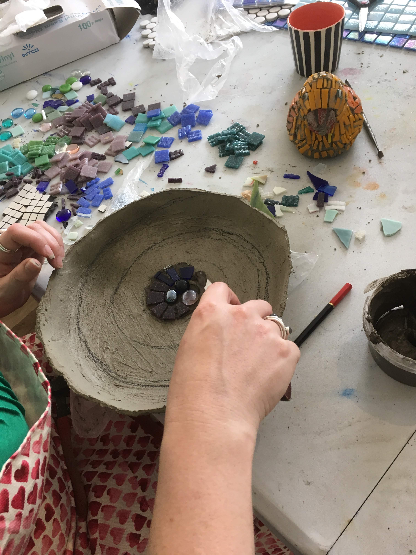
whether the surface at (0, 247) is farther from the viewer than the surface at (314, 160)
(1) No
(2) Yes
(1) No
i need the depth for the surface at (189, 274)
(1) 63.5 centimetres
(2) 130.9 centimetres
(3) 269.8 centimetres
(1) 63.5 centimetres
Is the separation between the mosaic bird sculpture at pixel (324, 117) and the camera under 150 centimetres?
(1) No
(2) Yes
(2) Yes
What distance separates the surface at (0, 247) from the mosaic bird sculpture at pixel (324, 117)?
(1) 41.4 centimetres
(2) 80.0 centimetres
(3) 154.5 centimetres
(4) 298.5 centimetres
(1) 41.4 centimetres
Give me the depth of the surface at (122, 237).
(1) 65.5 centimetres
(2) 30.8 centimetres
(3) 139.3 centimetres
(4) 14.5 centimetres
(1) 65.5 centimetres
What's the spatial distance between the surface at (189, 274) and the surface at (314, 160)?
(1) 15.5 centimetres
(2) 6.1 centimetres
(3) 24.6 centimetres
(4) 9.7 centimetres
(3) 24.6 centimetres
